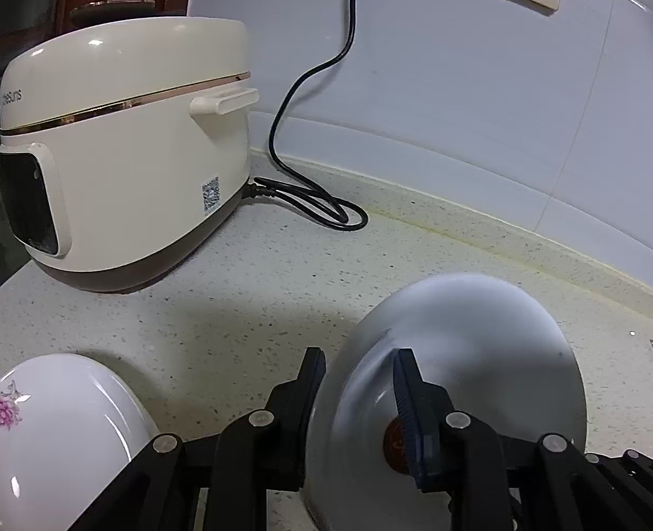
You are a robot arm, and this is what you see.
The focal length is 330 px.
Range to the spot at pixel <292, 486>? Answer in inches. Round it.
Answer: 3 in
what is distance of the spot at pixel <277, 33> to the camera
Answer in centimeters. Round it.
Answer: 33 cm
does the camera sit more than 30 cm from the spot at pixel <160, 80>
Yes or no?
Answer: No
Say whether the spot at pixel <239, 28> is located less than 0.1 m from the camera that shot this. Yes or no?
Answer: No
